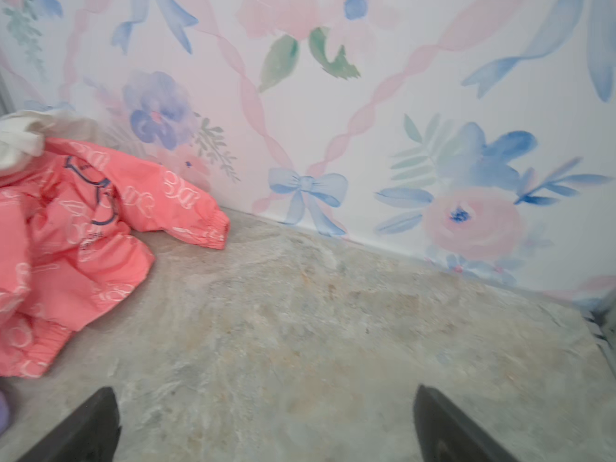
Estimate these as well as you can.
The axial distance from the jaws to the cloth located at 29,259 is 24.6 cm.
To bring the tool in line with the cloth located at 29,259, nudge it left.
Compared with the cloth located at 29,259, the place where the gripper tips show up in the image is lower.
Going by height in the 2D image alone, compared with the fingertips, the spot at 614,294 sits higher.
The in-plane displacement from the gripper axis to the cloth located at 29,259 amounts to 27.5 cm left and 10.8 cm down.
